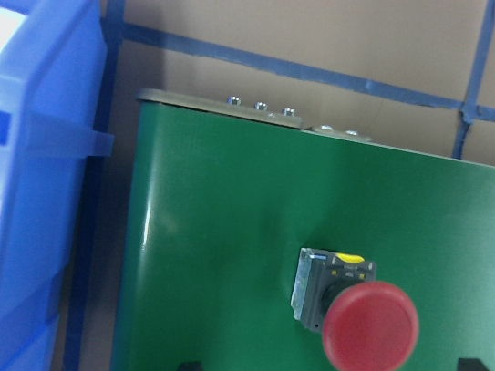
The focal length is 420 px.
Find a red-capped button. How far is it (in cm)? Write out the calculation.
Pixel: (371, 323)
Opposite edges: (323, 330), (418, 330)
Size in pixels = 418 - 323 = 95 px
True size ~ 4.2 cm
Depth = focal length * true size / size in pixels = 420 * 4.2 / 95 = 18.6 cm
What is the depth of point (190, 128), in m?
0.204
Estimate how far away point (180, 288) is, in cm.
21.3
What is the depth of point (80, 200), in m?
0.265
